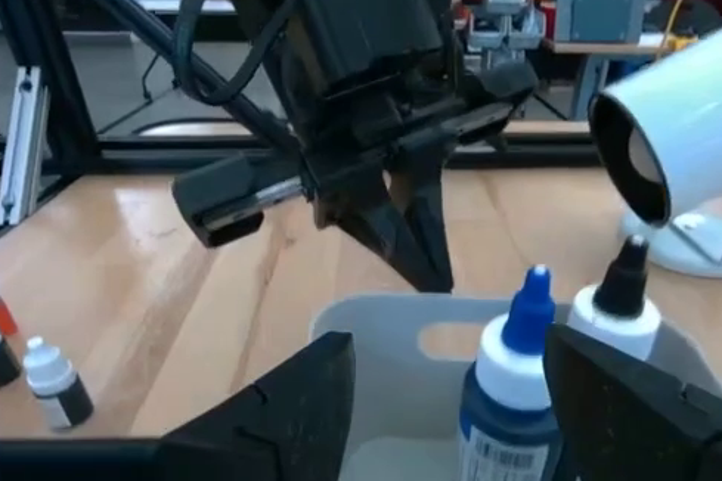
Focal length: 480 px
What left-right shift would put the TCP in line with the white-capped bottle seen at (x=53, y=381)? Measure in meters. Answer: left: 0.172 m
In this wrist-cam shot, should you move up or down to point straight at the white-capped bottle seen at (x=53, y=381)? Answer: down
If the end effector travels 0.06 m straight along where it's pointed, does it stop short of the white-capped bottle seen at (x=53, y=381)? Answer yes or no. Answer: yes
